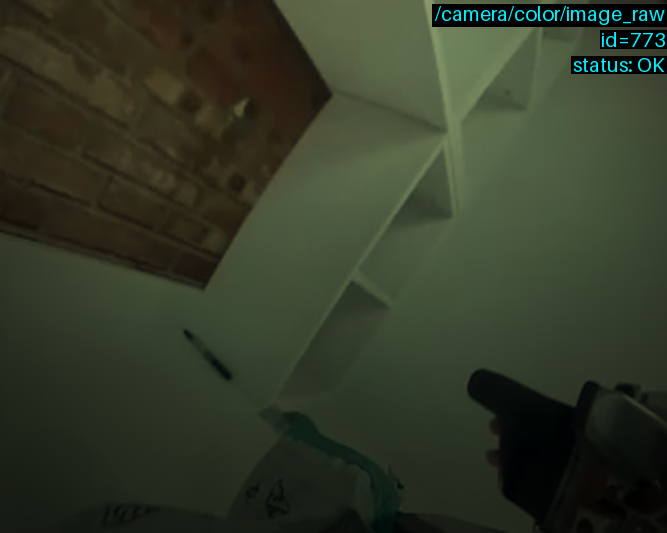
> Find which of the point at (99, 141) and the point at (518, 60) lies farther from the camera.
The point at (518, 60).
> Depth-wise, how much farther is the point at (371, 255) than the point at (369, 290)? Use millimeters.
204 mm.
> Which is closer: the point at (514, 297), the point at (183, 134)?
The point at (183, 134).
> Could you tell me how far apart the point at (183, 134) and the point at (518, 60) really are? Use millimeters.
665 mm.
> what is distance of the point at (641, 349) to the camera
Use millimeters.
638 mm.
